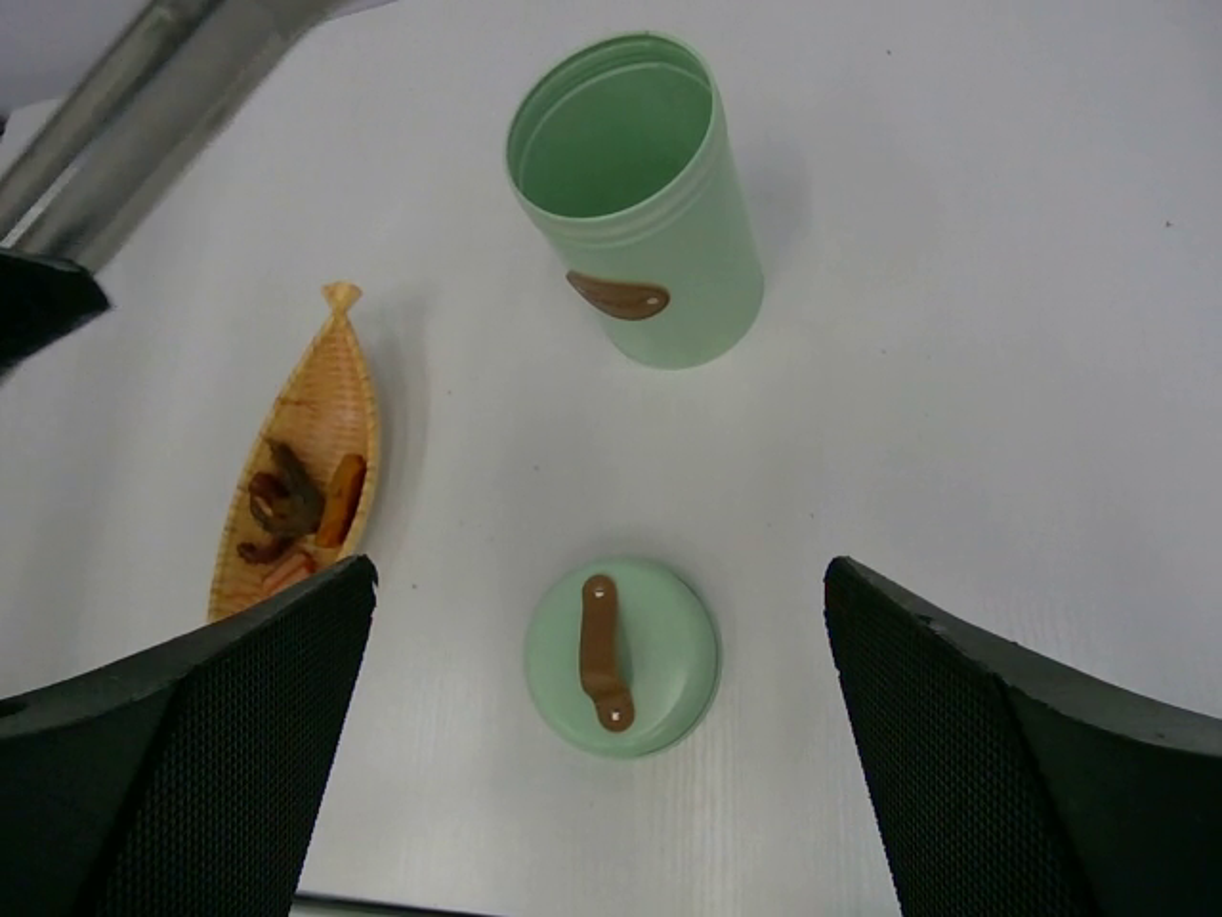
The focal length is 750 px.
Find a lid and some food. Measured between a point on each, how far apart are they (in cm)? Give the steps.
Lid: pixel (621, 640), depth ≈ 39.3 cm
Food: pixel (346, 486), depth ≈ 47.2 cm
Offset in the image plane ≈ 19.0 cm
Depth offset = 47.2 - 39.3 = 7.9 cm
Total distance = sqrt(offset in the image plane^2 + depth offset^2) = sqrt(19.0^2 + 7.9^2) = 20.6 cm
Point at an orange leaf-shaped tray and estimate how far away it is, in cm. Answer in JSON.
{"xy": [325, 411], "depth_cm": 52.1}
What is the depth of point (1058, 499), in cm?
37.5
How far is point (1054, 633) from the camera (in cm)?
35.7
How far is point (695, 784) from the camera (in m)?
0.386
